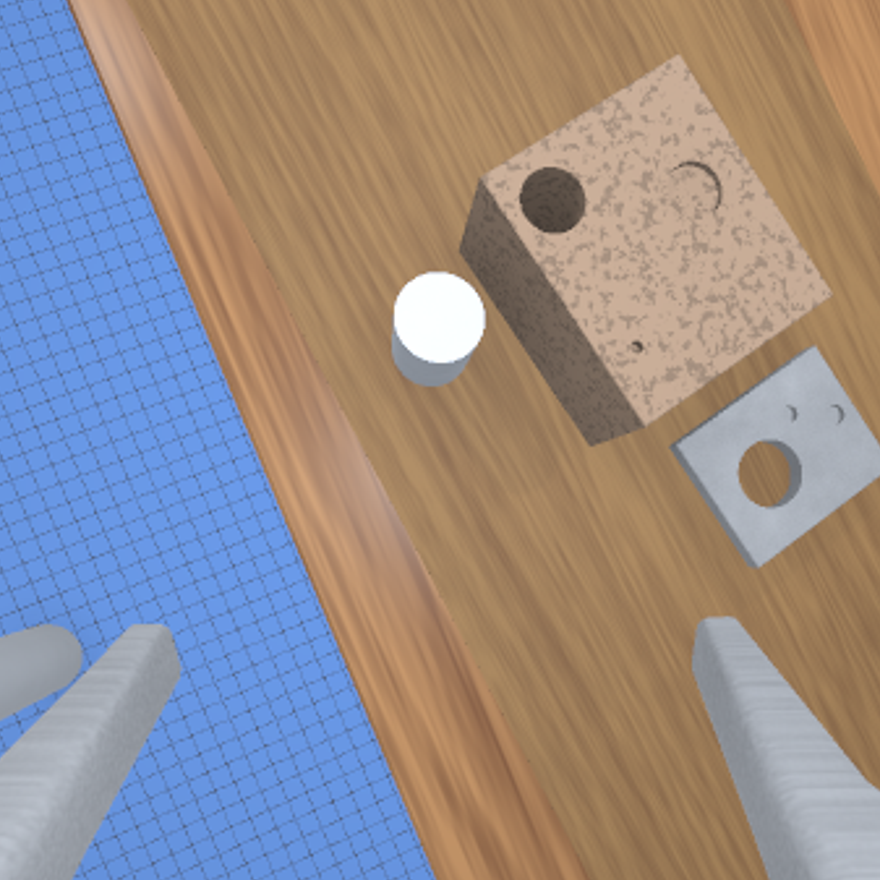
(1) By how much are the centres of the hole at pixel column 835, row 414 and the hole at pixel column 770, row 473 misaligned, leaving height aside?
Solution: about 4cm
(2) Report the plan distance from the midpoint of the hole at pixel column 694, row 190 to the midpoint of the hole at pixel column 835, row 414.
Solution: about 13cm
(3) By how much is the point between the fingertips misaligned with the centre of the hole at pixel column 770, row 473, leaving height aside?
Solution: about 18cm
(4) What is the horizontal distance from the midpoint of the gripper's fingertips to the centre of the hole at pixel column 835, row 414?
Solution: about 22cm
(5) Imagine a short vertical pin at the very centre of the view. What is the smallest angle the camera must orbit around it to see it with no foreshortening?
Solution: about 82°
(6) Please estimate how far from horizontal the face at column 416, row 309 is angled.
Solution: about 0°
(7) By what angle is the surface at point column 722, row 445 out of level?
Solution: about 0°
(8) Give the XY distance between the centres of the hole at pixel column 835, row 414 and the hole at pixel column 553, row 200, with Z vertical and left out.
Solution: about 17cm
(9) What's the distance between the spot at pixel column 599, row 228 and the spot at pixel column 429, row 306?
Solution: about 7cm
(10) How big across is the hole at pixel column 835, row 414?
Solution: about 1cm
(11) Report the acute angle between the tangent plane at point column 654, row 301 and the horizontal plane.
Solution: about 0°
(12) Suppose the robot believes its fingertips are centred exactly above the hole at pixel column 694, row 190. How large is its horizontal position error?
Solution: about 18cm
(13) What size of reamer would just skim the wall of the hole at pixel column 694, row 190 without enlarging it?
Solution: about 2cm
